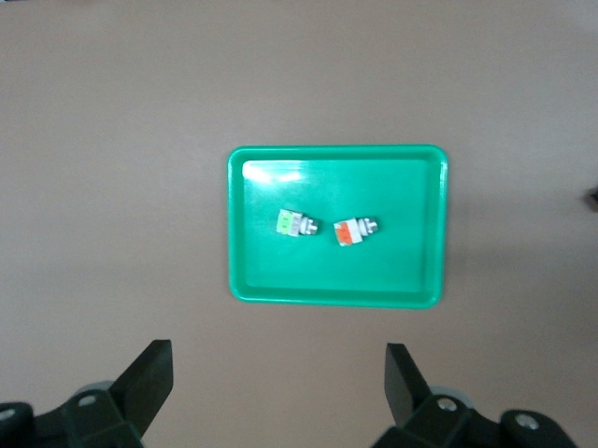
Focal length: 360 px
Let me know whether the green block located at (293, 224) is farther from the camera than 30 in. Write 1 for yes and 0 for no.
0

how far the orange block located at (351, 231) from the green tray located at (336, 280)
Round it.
roughly 9 cm

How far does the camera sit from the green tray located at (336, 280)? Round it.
Approximately 60 cm.

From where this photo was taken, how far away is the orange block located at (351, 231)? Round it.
About 56 cm from the camera.

